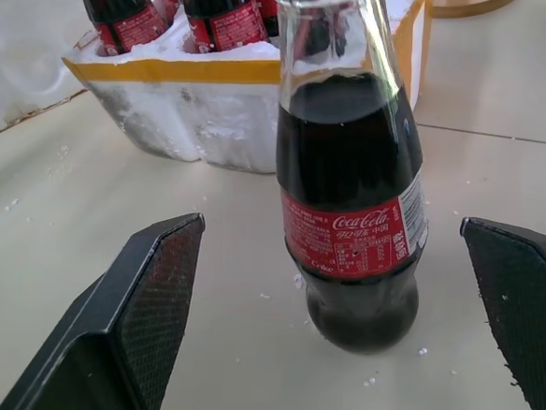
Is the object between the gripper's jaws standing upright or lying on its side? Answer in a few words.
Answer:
Standing upright
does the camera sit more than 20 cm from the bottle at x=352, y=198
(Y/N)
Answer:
N.
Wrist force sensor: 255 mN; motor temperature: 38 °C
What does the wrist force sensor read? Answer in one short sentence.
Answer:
The wrist force sensor reads 255 mN.
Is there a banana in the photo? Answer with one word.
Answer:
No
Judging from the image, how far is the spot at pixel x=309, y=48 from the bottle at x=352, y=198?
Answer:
Somewhere around 4.6 cm.
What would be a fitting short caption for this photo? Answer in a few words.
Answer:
Gripper reaching for a cola bottle
